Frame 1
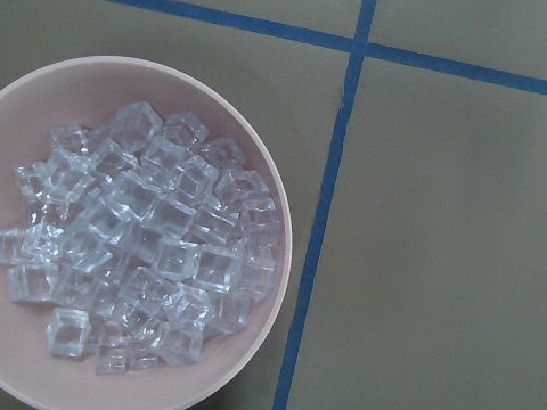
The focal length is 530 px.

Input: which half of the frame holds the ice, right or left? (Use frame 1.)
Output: left
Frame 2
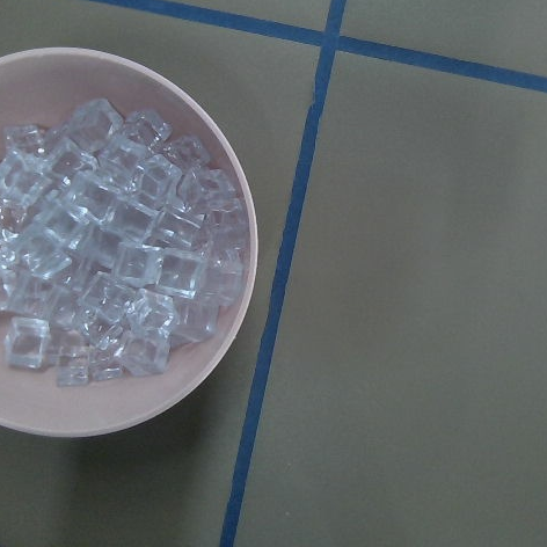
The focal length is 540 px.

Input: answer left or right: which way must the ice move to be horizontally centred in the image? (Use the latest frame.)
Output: right
